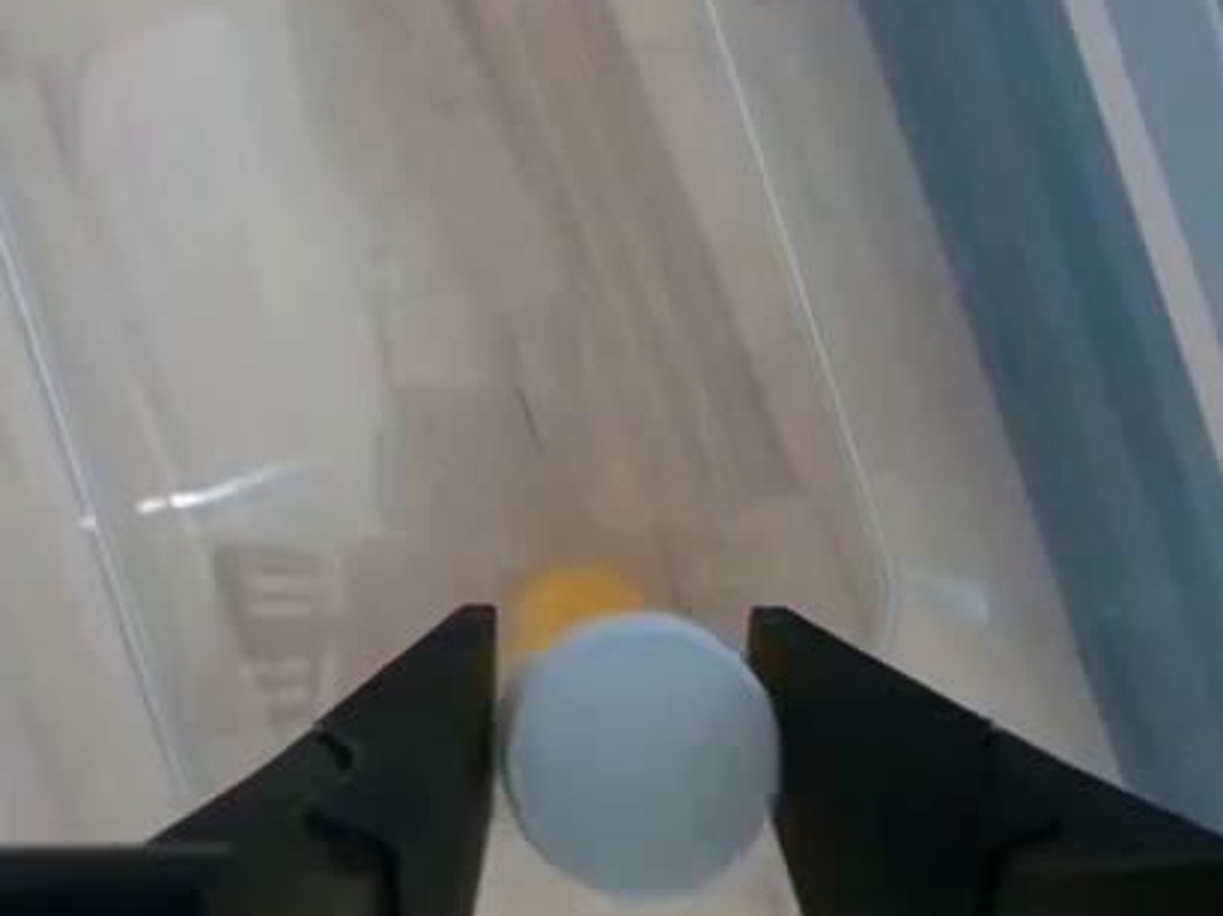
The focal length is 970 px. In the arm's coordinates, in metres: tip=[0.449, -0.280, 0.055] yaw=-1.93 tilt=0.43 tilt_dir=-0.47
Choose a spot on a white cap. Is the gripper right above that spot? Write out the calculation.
White cap: pixel (636, 747)
Where the gripper would land: (637, 642)
Error right in the image ≈ -0.004 m
Error up in the image ≈ -0.007 m
Image right, in the arm's axes = (cos(yaw), sin(yaw)) = (cos(-1.93), sin(-1.93)) = (-0.352, -0.936)
Image up, in the arm's axes = (-sin(yaw), cos(yaw)) = (0.936, -0.352)
Move = error right · image right + error up · image up = -0.004 · (-0.352, -0.936) + (-0.007) · (0.936, -0.352) = (-0.005, 0.006) m
Goal = tip + move = (0.449, -0.280) + (-0.005, 0.006) = (0.444, -0.274) m
Distance to move = √((-0.005)² + 0.006²) = 0.008 m
Lined up (within 0.02 m)? 0.008 < 0.02, so yes
